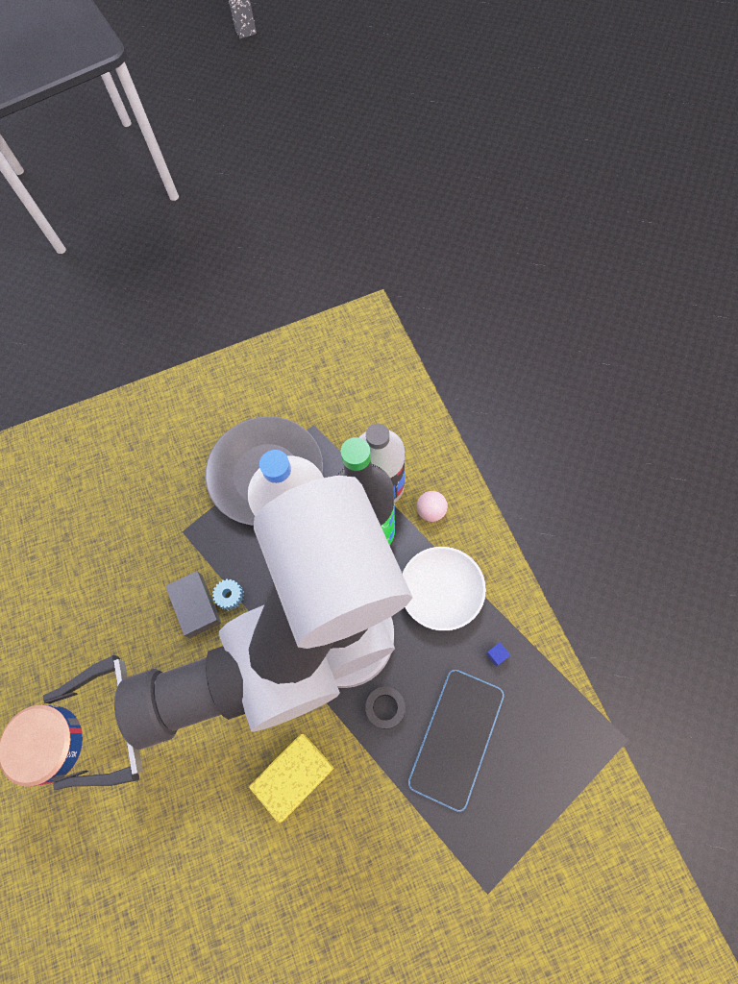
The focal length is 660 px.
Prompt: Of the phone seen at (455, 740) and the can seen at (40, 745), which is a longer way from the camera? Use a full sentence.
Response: Between the phone seen at (455, 740) and the can seen at (40, 745), the more distant from the lens is the phone.

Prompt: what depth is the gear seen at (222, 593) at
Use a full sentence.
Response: From where the picture was taken, the gear seen at (222, 593) is about 91.5 centimeters away.

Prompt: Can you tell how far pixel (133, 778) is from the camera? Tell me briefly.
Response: The range from the camera to pixel (133, 778) is 71.4 centimeters.

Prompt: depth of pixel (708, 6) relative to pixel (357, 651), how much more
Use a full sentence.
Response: The front-to-back separation from pixel (357, 651) back to pixel (708, 6) is 151.7 centimeters.

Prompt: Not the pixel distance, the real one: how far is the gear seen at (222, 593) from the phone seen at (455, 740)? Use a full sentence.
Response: The distance from the gear seen at (222, 593) to the phone seen at (455, 740) is 36.9 centimeters.

